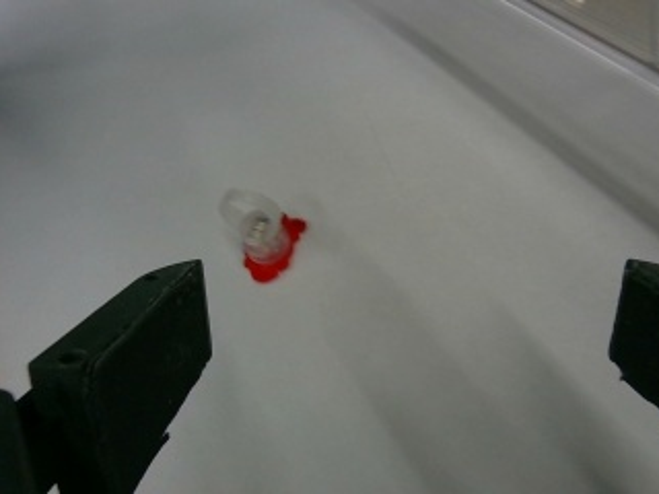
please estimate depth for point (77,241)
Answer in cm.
19.4 centimetres
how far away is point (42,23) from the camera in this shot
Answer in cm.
31.0 centimetres
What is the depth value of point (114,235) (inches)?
7.5 inches
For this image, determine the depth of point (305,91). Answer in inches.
8.5 inches
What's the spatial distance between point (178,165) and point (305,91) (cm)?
6.8 centimetres
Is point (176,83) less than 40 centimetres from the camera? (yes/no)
Yes
